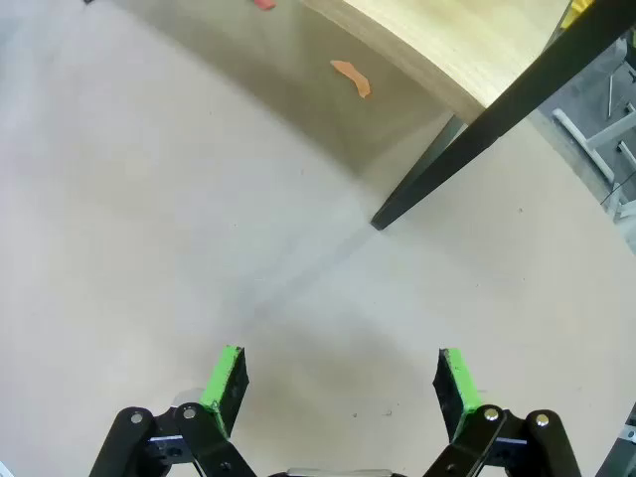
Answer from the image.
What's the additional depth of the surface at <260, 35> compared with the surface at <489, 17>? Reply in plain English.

In this image, the surface at <260, 35> is behind the surface at <489, 17> by roughly 16.5 centimeters.

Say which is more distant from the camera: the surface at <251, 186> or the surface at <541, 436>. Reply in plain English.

Ranking the surface at <251, 186> and the surface at <541, 436> by depth, the farther comes out as the surface at <251, 186>.

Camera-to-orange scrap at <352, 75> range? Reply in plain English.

The distance from the camera to the orange scrap at <352, 75> comes out to 28.7 centimeters.

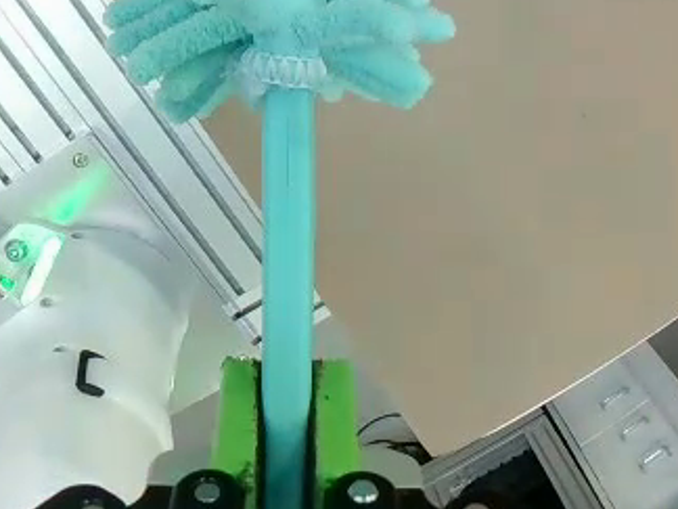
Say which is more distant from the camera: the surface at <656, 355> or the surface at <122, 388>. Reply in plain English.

Ranking the surface at <656, 355> and the surface at <122, 388> by depth, the farther comes out as the surface at <656, 355>.

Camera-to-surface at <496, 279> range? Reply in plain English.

The distance from the camera to the surface at <496, 279> comes out to 45.2 centimeters.

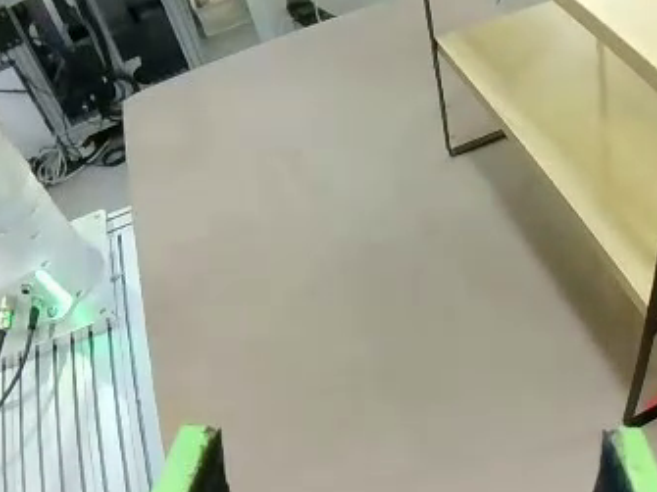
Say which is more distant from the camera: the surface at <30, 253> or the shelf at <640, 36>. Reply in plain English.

Ranking the surface at <30, 253> and the shelf at <640, 36> by depth, the farther comes out as the surface at <30, 253>.

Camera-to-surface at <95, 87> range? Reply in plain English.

The distance from the camera to the surface at <95, 87> comes out to 240.4 centimeters.

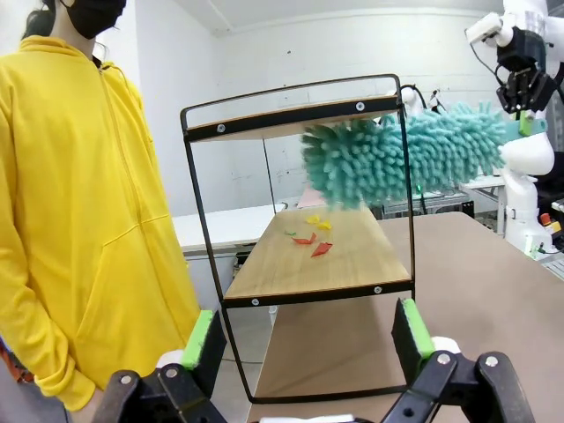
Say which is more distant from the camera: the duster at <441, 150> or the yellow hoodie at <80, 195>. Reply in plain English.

Ranking the duster at <441, 150> and the yellow hoodie at <80, 195> by depth, the farther comes out as the yellow hoodie.

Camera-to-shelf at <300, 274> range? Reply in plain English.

The distance from the camera to the shelf at <300, 274> comes out to 36.1 centimeters.

